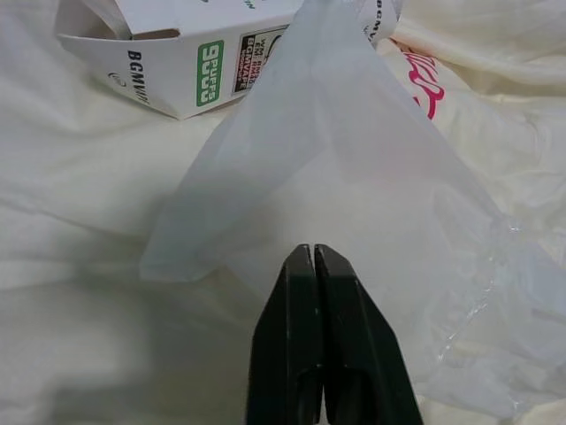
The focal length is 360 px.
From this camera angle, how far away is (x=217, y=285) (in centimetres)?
11.8

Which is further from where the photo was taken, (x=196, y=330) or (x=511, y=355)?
(x=511, y=355)

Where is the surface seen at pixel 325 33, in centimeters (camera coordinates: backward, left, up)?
(-13.3, -1.5, 6.5)

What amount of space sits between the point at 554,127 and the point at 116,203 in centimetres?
26.8

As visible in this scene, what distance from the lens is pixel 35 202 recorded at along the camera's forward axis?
10.9 cm

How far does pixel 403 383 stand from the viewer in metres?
0.062

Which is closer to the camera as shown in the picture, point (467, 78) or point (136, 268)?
point (136, 268)

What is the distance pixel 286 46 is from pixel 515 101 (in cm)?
18.6

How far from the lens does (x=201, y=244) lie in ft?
0.376

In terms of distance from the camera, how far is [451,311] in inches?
5.27

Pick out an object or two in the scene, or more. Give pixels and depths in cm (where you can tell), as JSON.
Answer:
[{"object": "small white box", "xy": [186, 62], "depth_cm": 11.7}, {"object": "clear plastic bag", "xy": [353, 203]}, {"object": "cream blanket", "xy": [80, 221], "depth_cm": 11.1}]

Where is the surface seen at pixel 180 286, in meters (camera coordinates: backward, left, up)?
(-0.116, 0.034, -0.026)

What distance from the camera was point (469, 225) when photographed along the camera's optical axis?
0.504ft

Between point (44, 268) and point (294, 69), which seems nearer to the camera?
point (44, 268)

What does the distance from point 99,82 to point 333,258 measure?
0.102 m

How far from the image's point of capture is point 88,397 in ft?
0.365

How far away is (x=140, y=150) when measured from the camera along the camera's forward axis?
0.396 feet

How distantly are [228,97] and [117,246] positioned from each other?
0.212 ft
